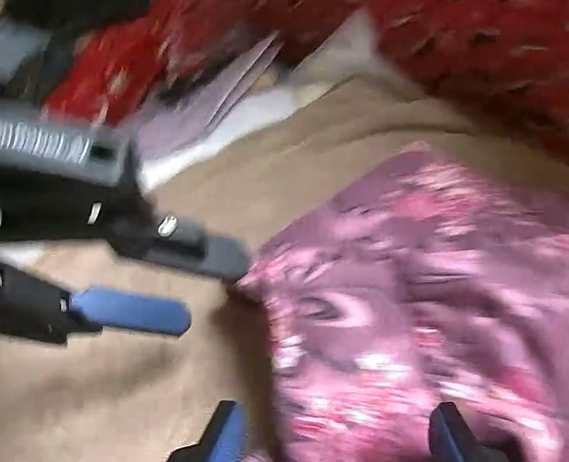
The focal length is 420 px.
**What's the camera's distance to the spot at pixel (318,18)? Reply in plain English.**
54.4 centimetres or so.

**Check if the spot at pixel (519,343) is closer to camera than the spot at pixel (494,19). Yes or no?**
yes

**From the viewpoint of this shot, is the spot at pixel (497,369) under 8 centimetres away? Yes or no?**
no

**Compute the depth difference, the spot at pixel (546,71) minus the spot at pixel (263,448). Reply in plain English.**
The spot at pixel (546,71) is farther by 16.2 centimetres.

